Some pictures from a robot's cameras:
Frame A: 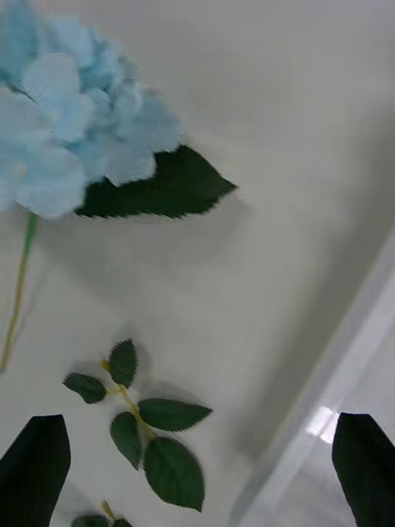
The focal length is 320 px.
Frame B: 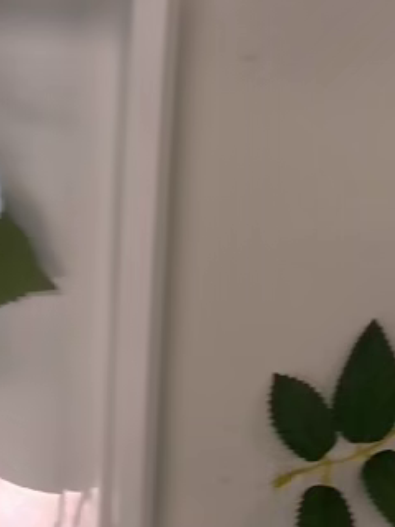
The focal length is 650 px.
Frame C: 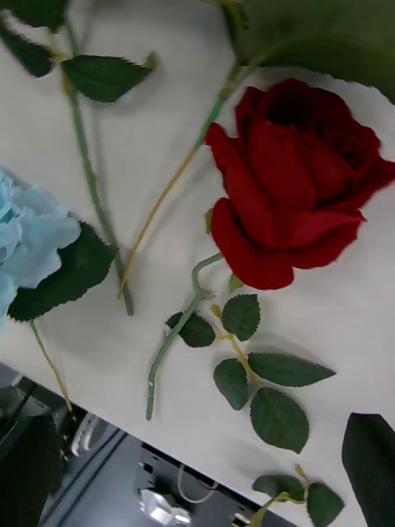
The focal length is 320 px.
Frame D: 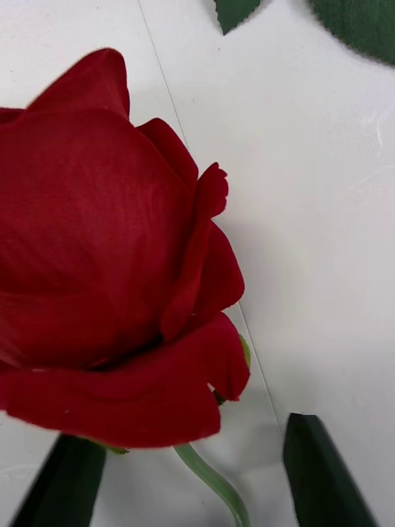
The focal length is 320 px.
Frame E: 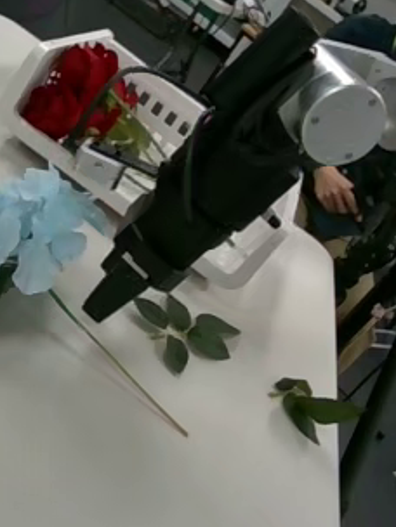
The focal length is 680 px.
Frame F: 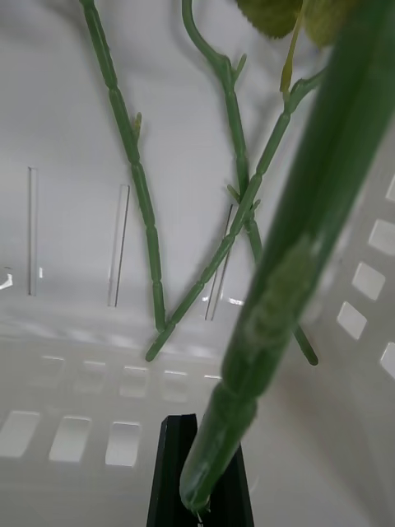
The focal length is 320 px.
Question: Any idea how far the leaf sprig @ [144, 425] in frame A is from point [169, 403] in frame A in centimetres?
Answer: 3.5 cm

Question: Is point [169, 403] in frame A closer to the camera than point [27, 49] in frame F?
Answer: no

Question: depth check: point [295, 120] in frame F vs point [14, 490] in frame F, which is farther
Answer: point [295, 120] in frame F

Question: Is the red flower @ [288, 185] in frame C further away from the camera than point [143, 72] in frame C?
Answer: no

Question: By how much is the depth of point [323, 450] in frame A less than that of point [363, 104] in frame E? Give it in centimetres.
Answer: 27.5 cm

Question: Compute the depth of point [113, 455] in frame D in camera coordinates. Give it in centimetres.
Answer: 10.5 cm

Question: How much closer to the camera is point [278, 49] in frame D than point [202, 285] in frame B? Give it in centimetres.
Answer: 16.6 cm

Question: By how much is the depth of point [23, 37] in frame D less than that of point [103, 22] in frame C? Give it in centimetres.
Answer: 5.7 cm

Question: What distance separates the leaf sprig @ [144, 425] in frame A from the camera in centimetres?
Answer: 26.2 cm

